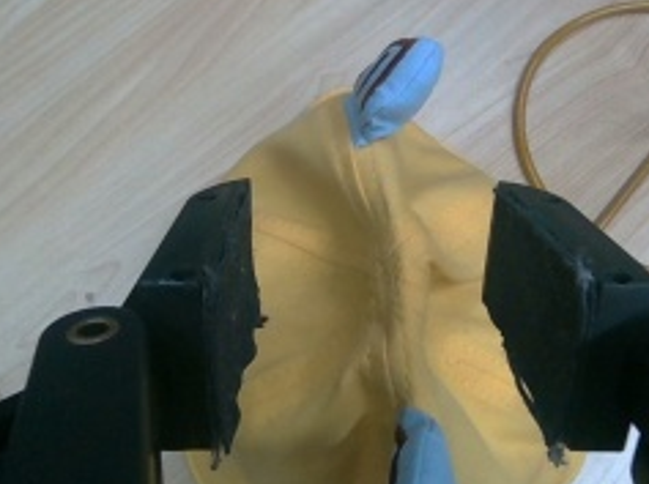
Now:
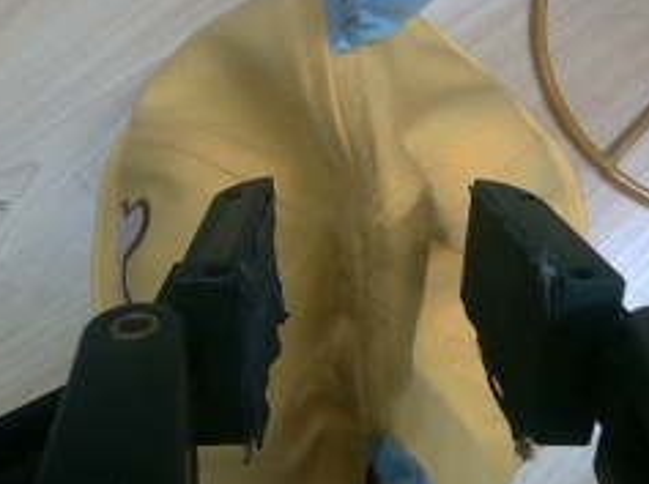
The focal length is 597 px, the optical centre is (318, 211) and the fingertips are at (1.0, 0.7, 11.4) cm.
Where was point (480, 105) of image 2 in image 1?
[468, 185]
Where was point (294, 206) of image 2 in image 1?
[333, 261]
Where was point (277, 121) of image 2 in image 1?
[319, 198]
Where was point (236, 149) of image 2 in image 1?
[288, 224]
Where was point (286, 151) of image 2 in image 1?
[325, 223]
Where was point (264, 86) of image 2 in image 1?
[306, 177]
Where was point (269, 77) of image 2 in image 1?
[310, 170]
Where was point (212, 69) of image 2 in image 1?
[269, 166]
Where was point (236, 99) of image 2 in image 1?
[286, 190]
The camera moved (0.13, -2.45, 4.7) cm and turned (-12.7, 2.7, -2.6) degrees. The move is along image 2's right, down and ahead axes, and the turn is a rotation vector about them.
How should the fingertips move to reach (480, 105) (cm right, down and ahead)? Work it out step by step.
In image 1: (468, 185)
Lens distortion: small
Corrected for the turn = (468, 185) rotated by (12.7, -2.7, 2.6) degrees = (447, 56)
Shift in y = 56 - 105 = -49 px
Pixels from centre = 56 - 211 = -155 px
Depth = (focal length × move down - pixels from centre × move ahead) / shift = (597 × (-2.45) - (-155) × 4.7) / (-49) = (-1462.65 - (-728.5)) / (-49) = -734.15 / (-49) = 15.0 cm
Right of the camera = (x - centre x) × depth / focal length = (480 - 318) × 15.0 / 597 = 4.1 cm
Down from the camera = (y - centre y) × depth / focal length = (105 - 211) × 15.0 / 597 = -2.7 cm
Offset = (right, down, depth) - fingertips = (4.1, -2.7, 15.0) - (1.0, 0.7, 11.4) = (3.1, -3.4, 3.6) cm
If I closed now, would that point be between the fingertips? no
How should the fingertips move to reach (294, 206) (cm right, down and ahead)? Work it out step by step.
In image 1: (333, 261)
Lens distortion: small
Corrected for the turn = (333, 261) rotated by (12.7, -2.7, 2.6) degrees = (305, 128)
Shift in y = 128 - 206 = -78 px
Pixels from centre = 128 - 211 = -83 px
Depth = (focal length × move down - pixels from centre × move ahead) / shift = (597 × (-2.45) - (-83) × 4.7) / (-78) = (-1462.65 - (-390.1)) / (-78) = -1072.55 / (-78) = 13.8 cm
Right of the camera = (x - centre x) × depth / focal length = (294 - 318) × 13.8 / 597 = -0.6 cm
Down from the camera = (y - centre y) × depth / focal length = (206 - 211) × 13.8 / 597 = -0.1 cm
Offset = (right, down, depth) - fingertips = (-0.6, -0.1, 13.8) - (1.0, 0.7, 11.4) = (-1.6, -0.8, 2.4) cm
If I closed now, would that point be between the fingertips? no
